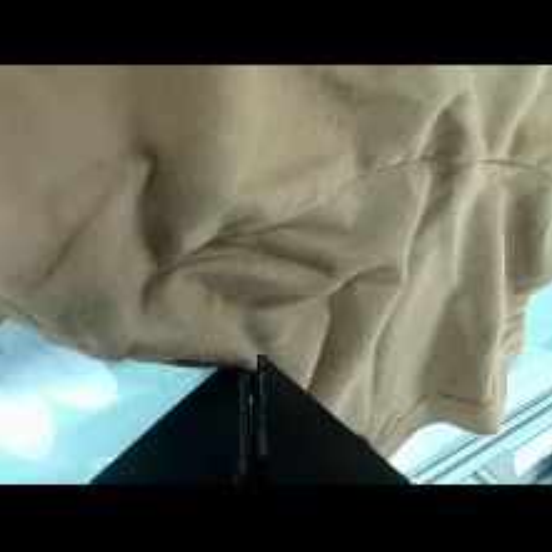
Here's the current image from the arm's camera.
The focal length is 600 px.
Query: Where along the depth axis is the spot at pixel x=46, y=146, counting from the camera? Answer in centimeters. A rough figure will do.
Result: 11 cm
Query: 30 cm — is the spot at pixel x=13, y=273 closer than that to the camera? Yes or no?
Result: yes
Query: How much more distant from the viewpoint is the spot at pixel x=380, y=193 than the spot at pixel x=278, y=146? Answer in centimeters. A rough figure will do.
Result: 3 cm
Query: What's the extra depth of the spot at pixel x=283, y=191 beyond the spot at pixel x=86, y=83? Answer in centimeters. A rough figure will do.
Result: 4 cm
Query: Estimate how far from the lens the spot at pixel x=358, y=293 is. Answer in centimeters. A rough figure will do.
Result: 19 cm
